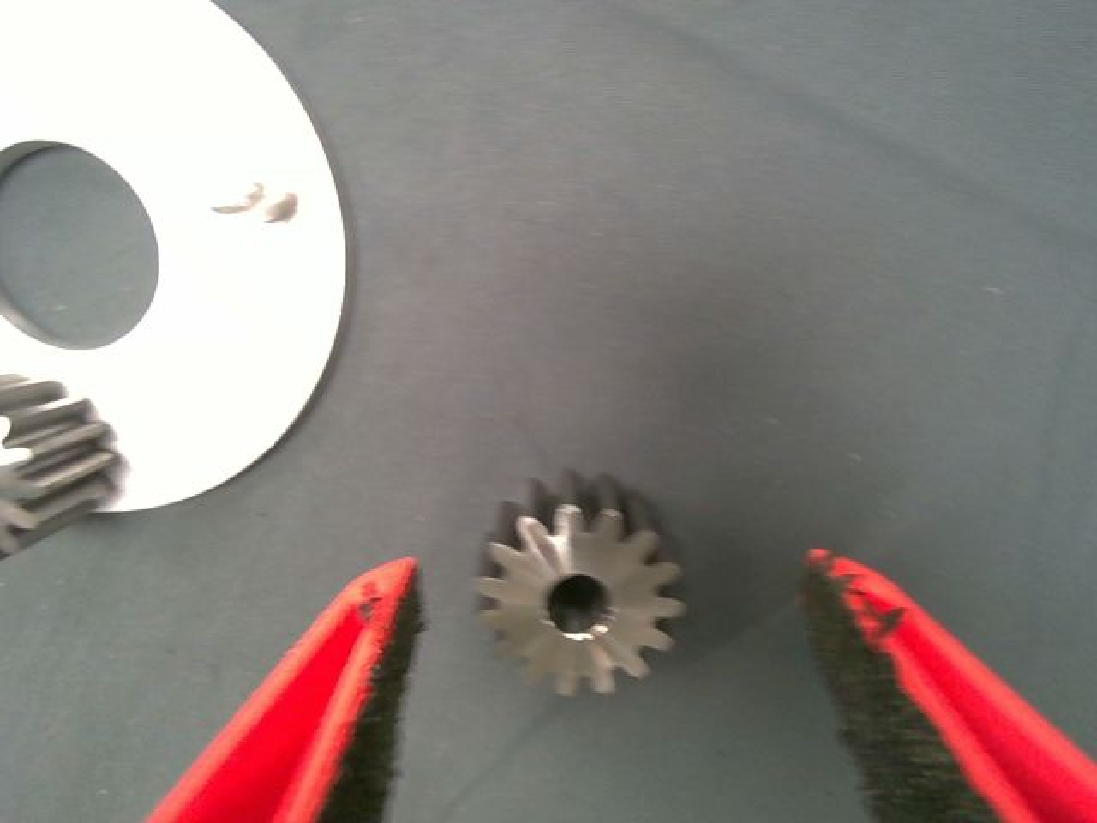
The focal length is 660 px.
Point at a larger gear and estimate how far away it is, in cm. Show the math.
Location: (580, 609)
Edges: (496, 606), (660, 591)
Size in the image = sqrt((660 - 496)**2 + (606 - 591)**2) = 165 px
True size ~ 3.9 cm
Depth = focal length * true size / size in the image = 660 * 3.9 / 165 = 15.6 cm
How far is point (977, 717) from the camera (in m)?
0.07
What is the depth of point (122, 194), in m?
0.17
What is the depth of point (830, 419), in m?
0.18
